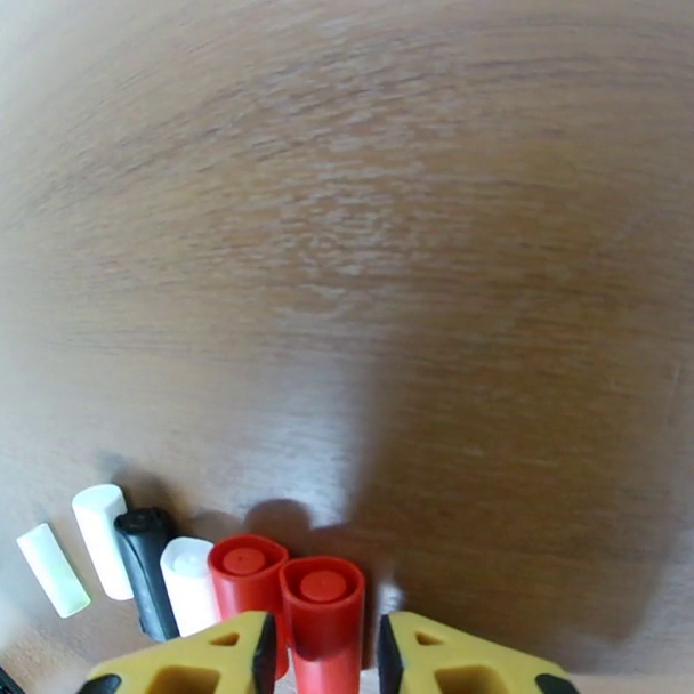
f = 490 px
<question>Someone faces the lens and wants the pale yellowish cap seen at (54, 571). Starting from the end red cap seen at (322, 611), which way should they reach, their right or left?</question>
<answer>Right.</answer>
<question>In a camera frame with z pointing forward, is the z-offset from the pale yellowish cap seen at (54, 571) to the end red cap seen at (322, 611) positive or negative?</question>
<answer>Negative.</answer>
